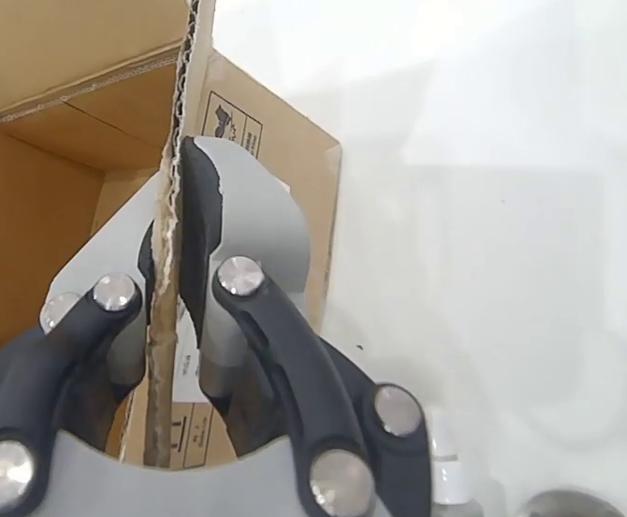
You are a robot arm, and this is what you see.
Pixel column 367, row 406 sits 8.1 centimeters from the camera.
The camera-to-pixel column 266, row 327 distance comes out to 8.2 centimeters.
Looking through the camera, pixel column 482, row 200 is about 29.9 centimeters away.
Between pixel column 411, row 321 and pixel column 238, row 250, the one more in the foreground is pixel column 238, row 250.
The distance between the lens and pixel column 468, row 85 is 31.2 centimeters.
